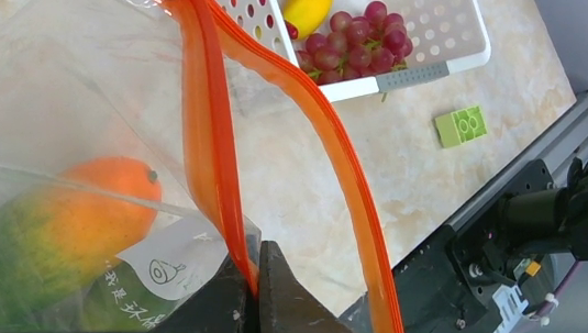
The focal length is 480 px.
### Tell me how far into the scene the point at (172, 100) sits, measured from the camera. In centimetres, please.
33.3 cm

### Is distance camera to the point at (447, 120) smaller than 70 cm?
Yes

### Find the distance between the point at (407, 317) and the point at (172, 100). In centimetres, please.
26.6 cm

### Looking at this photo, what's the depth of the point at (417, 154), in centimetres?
46.1 cm

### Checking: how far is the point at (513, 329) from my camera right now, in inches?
19.2 in

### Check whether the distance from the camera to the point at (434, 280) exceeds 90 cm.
No

